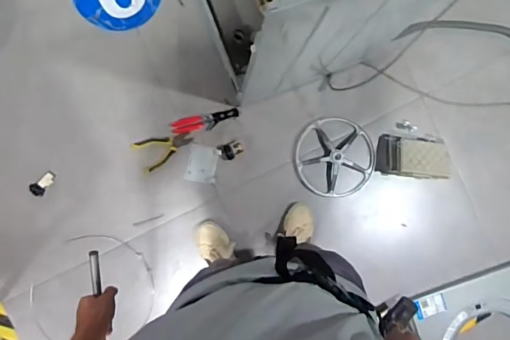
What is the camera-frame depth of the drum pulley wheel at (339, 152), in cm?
152.2
